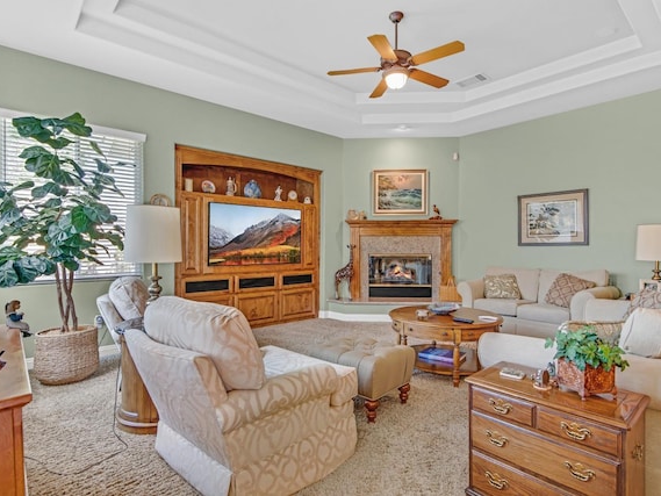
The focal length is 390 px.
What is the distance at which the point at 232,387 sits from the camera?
1.87 m

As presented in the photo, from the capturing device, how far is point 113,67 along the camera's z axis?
439 cm

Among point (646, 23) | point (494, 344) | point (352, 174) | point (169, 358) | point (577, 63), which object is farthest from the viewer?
point (352, 174)

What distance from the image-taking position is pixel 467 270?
22.1 ft

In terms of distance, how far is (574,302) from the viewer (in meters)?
4.65

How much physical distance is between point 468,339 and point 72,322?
13.0 ft

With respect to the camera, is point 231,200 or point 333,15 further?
point 231,200

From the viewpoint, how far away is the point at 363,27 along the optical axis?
160 inches

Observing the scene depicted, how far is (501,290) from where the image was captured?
550 centimetres

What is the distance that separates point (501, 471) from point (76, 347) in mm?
3633

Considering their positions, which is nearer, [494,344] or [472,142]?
[494,344]

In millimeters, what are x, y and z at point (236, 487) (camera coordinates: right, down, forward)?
(-437, 1118, 1850)

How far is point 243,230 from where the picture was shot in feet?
19.6

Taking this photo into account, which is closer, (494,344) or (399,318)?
(494,344)

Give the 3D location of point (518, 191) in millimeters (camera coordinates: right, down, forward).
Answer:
(3011, -909, 6146)

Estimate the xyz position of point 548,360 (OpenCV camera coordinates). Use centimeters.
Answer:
(117, 60, 205)

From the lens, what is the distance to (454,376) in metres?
3.56

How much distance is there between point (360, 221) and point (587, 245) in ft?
11.3

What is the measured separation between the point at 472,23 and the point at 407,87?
62.7 inches

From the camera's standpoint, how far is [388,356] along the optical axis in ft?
9.61

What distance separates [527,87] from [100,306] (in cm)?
567

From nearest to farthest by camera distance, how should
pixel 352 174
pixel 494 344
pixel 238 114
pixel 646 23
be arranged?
pixel 494 344 → pixel 646 23 → pixel 238 114 → pixel 352 174

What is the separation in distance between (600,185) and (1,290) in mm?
7190
